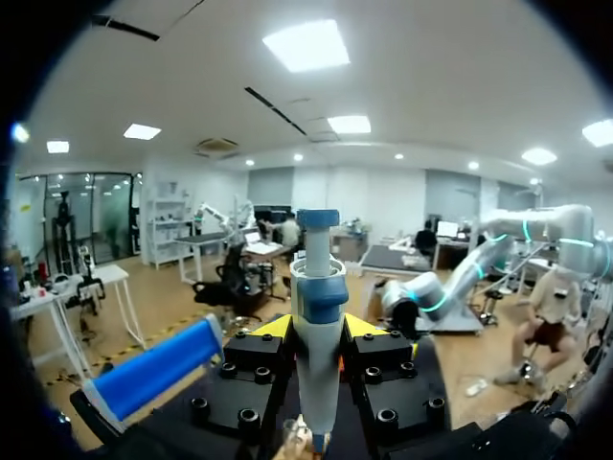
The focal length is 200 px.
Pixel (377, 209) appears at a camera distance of 16 ft.
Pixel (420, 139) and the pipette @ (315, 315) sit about 13 ft from each other.
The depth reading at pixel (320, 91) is 6 ft.
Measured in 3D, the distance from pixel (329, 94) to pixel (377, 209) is 11 ft.
